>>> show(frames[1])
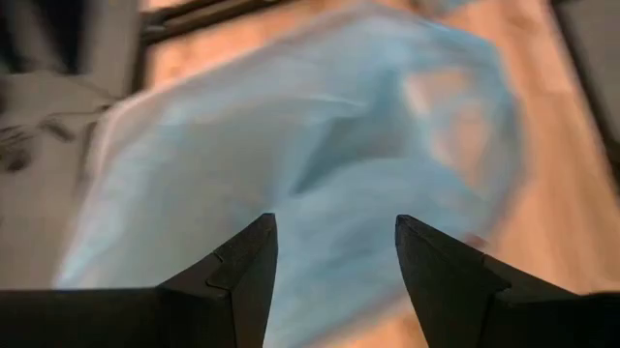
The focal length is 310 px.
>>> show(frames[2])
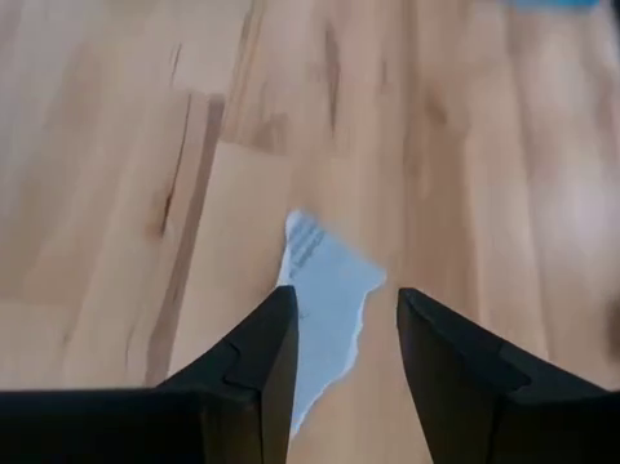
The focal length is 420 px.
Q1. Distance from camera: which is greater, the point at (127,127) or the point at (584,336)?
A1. The point at (584,336).

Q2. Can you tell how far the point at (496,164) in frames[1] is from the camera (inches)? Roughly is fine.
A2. 16 inches.

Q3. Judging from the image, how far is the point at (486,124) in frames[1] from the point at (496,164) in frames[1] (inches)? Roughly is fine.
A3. 2 inches.

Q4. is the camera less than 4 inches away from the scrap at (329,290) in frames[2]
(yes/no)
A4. No.

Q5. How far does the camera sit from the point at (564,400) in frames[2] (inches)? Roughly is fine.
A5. 2 inches.

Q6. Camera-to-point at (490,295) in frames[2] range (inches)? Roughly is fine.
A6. 10 inches.

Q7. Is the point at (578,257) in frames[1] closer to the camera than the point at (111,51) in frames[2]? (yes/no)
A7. No.

